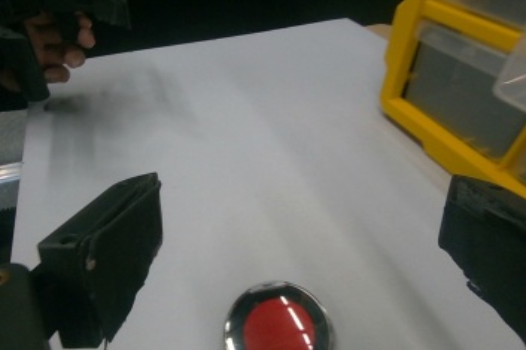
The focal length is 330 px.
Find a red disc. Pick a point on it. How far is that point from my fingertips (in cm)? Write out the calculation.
Where the fingertips would meet: pixel (293, 189), depth ≈ 11.2 cm
Red disc: pixel (277, 325), depth ≈ 18.6 cm
Forward = object depth - fingertip depth = 18.6 - 11.2 = 7.4 cm
Right of the fingertips ≈ -0.3 cm
Down from the fingertips ≈ 8.3 cm
Distance = √(forward² + right² + down²) = √(7.4² + (-0.3)² + 8.3²) = 11.1 cm
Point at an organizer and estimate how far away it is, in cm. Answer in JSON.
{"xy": [458, 30], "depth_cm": 25.2}
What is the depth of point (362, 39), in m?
0.512
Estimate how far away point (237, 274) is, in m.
0.217
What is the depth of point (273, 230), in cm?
24.4
